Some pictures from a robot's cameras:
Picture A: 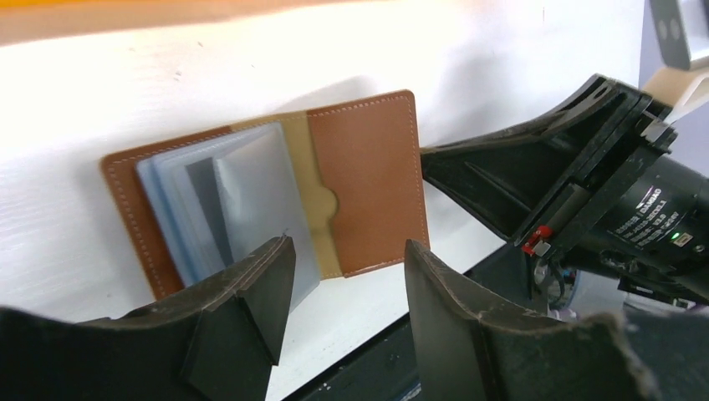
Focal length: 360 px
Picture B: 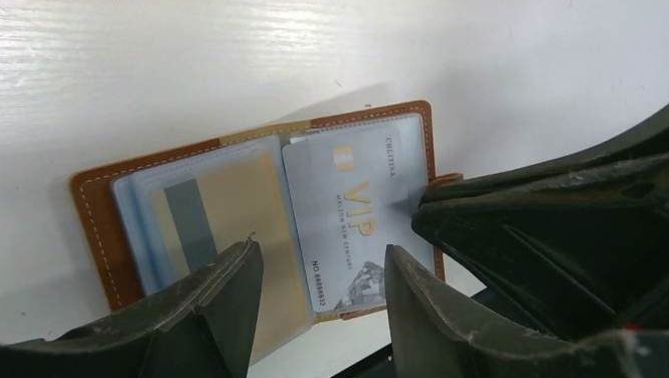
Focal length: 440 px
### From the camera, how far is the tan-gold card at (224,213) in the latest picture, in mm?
177

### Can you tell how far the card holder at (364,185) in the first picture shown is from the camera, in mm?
201

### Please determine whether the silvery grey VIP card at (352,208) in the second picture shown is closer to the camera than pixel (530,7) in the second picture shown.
yes

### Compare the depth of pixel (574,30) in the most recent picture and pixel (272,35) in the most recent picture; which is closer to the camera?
pixel (272,35) in the most recent picture

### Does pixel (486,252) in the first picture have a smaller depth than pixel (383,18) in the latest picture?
no

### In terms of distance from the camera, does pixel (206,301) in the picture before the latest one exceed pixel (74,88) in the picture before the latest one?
no

